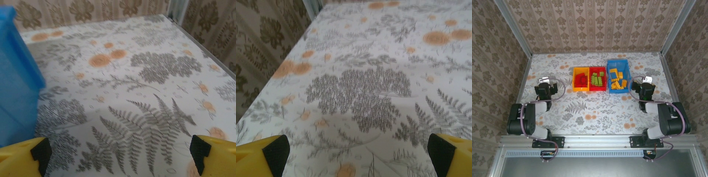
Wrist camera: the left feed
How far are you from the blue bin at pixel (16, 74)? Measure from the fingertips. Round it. I'd put it at 15cm.
